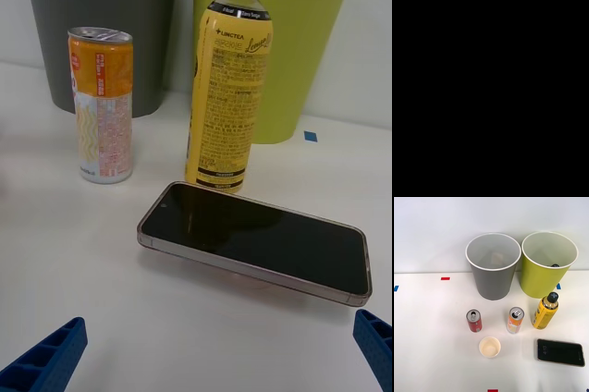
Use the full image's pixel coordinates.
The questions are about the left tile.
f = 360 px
Could you tell me the width of the orange can at pixel (103, 103)?

0.049m

Along its longest axis, how long is the orange can at pixel (103, 103)?

0.139m

Estimate, in the real 3D scene, the distance from the bottle at pixel (230, 80) to the orange can at pixel (103, 103).

0.111m

Estimate how far from the lens the orange can at pixel (103, 103) is.

0.311m

